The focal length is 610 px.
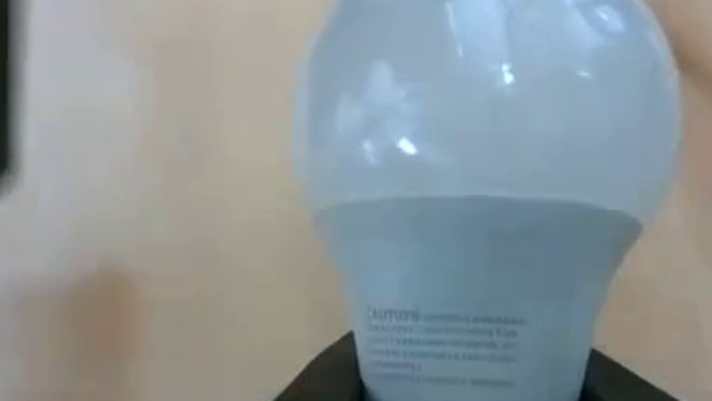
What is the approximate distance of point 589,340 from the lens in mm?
79

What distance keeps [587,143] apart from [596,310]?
2.4 cm

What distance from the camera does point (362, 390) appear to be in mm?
80

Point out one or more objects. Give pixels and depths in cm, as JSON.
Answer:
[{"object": "frosted white lightbulb", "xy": [488, 192], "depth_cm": 7.1}]

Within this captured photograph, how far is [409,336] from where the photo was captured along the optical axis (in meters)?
0.076

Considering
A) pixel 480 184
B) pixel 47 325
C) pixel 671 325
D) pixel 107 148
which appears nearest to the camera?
pixel 480 184

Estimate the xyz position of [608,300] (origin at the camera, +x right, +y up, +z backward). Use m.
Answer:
(0.059, -0.023, -0.136)

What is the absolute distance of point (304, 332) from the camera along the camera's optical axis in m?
0.144

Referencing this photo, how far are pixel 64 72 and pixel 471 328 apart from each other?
169 millimetres

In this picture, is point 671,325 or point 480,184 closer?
point 480,184

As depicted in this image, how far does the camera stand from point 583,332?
0.254 ft

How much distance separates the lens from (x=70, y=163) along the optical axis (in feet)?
0.589

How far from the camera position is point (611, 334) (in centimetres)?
13.2

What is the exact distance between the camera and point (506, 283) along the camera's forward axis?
0.238 ft

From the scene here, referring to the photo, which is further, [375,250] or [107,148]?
[107,148]

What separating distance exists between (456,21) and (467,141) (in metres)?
0.015

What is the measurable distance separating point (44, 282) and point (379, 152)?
125mm

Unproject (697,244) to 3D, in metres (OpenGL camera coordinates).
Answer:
(0.081, -0.010, -0.138)
